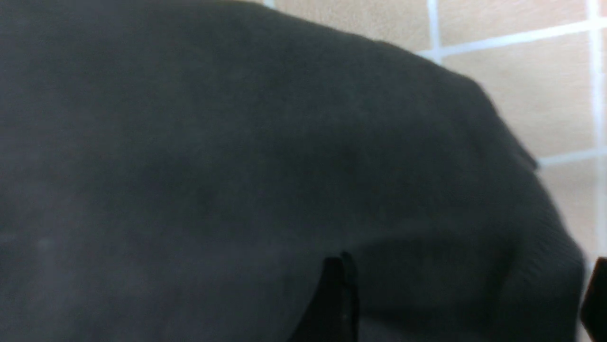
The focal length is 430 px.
I want to know how far the surface at (465,39) is from the camera. Answer in m.
Answer: 0.142 meters
What distance is the surface at (481,50) from the camera at? Answer in m.
Answer: 0.142 meters
Camera-to-surface at (493,47) range? Answer in m.
Answer: 0.142 meters
how far the surface at (573,219) from the surface at (465,39)
Answer in m.
Answer: 0.077 meters
distance camera the surface at (546,114)
Answer in m.
Answer: 0.148 meters
